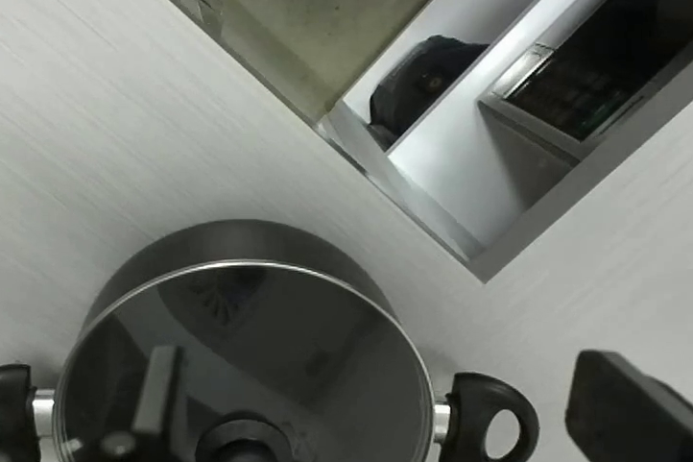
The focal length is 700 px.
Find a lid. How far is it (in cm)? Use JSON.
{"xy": [303, 410], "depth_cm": 46.1}
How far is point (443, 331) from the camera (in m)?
0.56
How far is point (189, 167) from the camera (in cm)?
49.2
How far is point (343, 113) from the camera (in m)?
1.27
